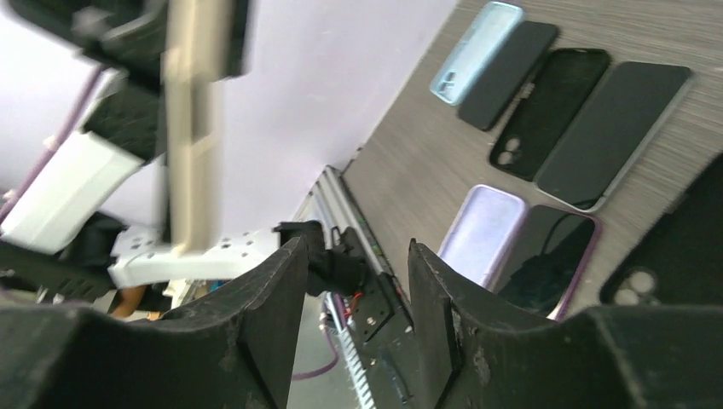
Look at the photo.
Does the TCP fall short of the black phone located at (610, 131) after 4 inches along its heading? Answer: Yes
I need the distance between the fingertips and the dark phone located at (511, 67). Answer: 16.3 inches
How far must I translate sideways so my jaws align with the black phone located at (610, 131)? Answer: Right 9.1 inches
